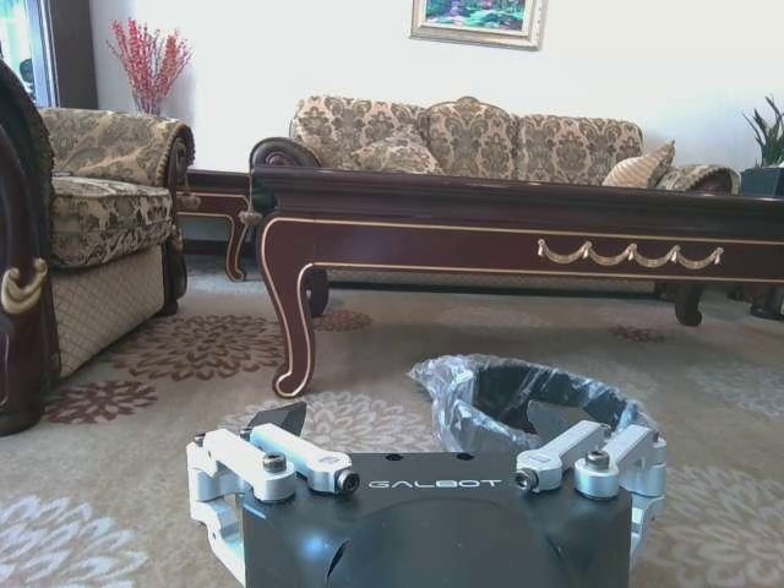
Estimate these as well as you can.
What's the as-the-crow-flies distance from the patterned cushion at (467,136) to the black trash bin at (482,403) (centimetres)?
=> Around 238.8 centimetres, point to point.
